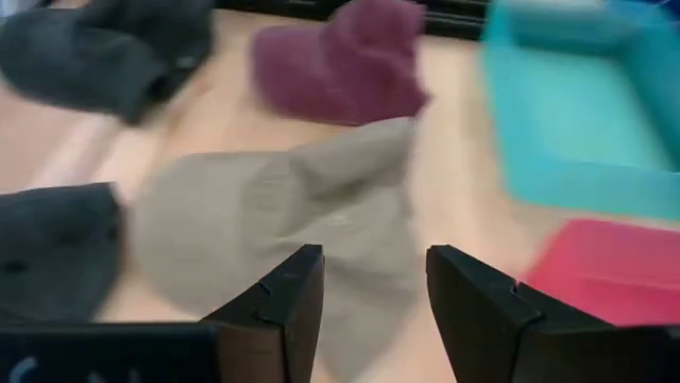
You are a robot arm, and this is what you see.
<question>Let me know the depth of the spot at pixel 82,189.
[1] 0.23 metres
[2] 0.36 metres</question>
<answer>1</answer>
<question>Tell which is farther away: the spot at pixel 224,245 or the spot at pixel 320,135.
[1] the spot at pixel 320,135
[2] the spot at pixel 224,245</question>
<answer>1</answer>
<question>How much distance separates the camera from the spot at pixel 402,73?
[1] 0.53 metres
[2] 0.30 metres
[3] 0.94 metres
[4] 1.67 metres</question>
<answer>2</answer>
